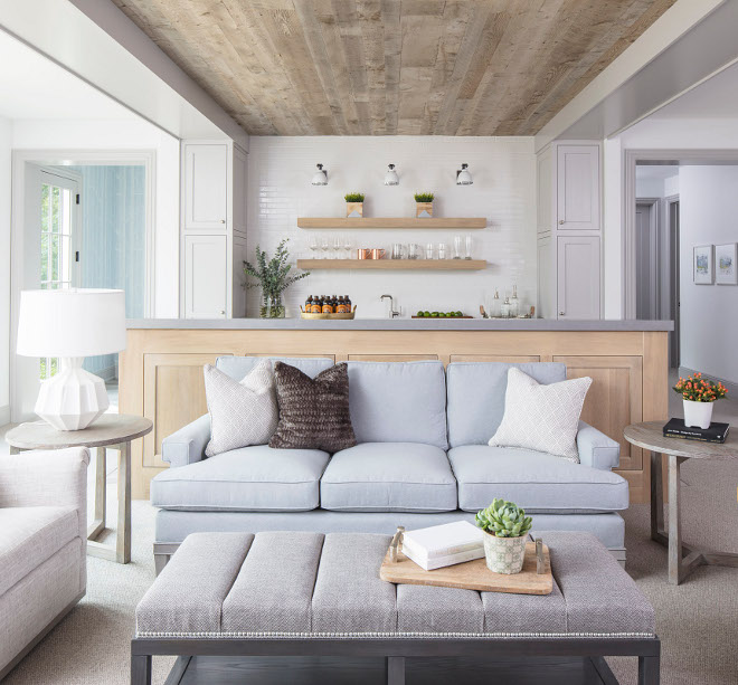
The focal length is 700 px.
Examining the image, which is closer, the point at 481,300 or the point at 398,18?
the point at 398,18

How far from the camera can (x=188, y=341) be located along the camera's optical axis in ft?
13.4

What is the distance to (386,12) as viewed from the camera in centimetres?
366

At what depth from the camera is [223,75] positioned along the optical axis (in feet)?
15.6

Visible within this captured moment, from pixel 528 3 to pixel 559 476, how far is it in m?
2.37

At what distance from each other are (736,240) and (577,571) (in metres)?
7.25

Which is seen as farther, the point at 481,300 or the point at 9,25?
the point at 481,300

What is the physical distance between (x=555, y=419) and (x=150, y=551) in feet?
6.53

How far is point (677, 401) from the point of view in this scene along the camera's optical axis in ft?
25.6

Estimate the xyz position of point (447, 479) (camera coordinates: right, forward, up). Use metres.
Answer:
(0.33, 2.90, -0.57)

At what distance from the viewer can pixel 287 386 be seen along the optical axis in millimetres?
3355

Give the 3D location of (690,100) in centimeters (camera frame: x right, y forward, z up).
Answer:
(259, 564, 195)

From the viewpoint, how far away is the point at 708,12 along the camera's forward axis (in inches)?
128

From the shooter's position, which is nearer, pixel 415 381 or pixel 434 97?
pixel 415 381

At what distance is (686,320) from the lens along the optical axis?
945 cm

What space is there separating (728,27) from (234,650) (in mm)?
3504

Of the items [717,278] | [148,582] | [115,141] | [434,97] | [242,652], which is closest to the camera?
[242,652]

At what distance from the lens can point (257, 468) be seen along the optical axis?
294 cm

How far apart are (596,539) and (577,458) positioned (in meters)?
0.91

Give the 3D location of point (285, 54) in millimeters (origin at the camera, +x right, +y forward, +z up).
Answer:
(-513, 4312, 1776)

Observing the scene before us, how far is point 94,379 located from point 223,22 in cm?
207

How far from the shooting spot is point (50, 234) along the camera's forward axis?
22.4 ft

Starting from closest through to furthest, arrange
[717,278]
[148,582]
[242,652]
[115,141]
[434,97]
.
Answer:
[242,652], [148,582], [434,97], [115,141], [717,278]
